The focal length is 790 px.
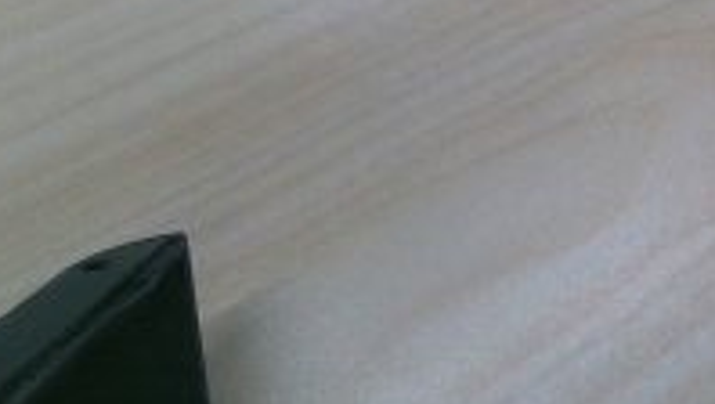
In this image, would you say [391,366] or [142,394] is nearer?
[142,394]

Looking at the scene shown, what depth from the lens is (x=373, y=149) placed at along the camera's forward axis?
0.13 meters

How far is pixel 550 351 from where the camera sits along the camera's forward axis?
4.46 inches

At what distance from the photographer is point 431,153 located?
130 mm

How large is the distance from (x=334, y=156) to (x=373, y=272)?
21 millimetres

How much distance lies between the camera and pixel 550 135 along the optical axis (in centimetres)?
12.9

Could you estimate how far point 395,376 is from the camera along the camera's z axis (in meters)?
0.12

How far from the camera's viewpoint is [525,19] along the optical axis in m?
0.14

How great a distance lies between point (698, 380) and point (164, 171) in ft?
0.29

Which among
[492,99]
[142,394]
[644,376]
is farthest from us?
[492,99]

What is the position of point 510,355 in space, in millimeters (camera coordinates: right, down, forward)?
(23, 23, 114)

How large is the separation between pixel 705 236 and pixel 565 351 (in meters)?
0.03

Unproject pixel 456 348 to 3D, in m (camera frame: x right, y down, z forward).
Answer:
(0.015, 0.022, 0.115)

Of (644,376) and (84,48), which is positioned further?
(84,48)

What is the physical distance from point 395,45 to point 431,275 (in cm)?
4.3

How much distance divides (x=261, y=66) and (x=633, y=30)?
0.07 meters

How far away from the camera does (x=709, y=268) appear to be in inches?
4.55

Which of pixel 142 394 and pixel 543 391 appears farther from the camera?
pixel 543 391

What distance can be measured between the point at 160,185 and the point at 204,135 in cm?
1.1

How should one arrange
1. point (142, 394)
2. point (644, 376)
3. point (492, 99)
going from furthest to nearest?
point (492, 99), point (644, 376), point (142, 394)

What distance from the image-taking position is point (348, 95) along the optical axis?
13.6cm

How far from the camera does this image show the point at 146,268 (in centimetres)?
8.1

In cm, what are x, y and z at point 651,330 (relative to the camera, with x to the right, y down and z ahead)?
(4.4, 1.9, 11.2)
